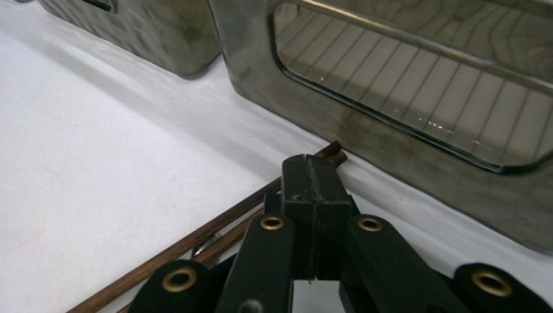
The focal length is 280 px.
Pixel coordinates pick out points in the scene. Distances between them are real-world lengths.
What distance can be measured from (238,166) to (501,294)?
9.6cm

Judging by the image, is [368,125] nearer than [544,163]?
No

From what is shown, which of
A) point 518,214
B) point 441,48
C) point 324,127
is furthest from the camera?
point 324,127

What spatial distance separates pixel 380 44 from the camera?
0.496 ft

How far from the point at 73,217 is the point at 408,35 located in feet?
0.461

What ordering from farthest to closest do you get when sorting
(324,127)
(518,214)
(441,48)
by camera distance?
(324,127)
(518,214)
(441,48)

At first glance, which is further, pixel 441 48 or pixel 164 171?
pixel 164 171

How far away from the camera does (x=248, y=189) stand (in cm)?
11.4

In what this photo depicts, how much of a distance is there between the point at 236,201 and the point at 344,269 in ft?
0.155

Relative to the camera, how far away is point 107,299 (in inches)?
3.59

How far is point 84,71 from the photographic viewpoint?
0.542 feet

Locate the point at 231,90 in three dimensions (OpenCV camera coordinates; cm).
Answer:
(-2.3, -3.4, 14.6)

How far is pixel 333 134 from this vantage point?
0.118m

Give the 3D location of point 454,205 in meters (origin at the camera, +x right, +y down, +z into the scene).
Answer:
(0.066, 0.018, 0.104)

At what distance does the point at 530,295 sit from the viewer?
0.051 metres

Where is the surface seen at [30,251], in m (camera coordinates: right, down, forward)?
(-0.100, 0.039, 0.115)

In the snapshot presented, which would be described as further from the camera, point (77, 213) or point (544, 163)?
point (77, 213)

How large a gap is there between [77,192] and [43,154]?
33 mm

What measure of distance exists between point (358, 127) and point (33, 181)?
0.485ft

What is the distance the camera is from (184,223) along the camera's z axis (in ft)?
0.374

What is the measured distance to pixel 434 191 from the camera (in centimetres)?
10.5

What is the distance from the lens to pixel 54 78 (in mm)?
165
